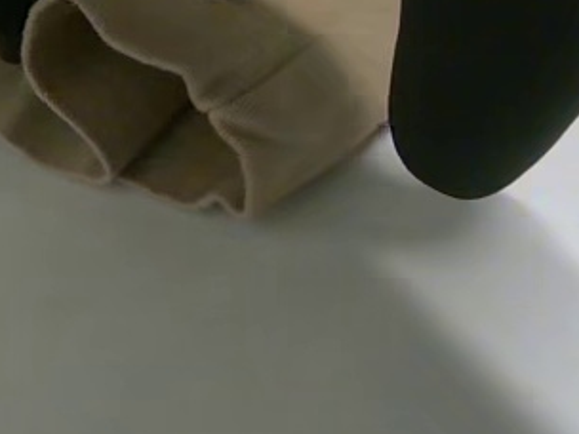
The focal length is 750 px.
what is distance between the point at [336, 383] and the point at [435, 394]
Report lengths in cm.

Approximately 2.6cm.

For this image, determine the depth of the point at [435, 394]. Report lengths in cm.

Approximately 21.3cm.

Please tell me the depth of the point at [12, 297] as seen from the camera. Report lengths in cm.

Approximately 22.9cm.

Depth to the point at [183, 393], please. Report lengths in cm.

Approximately 21.1cm.

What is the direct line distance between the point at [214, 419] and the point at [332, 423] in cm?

Approximately 3.1cm.

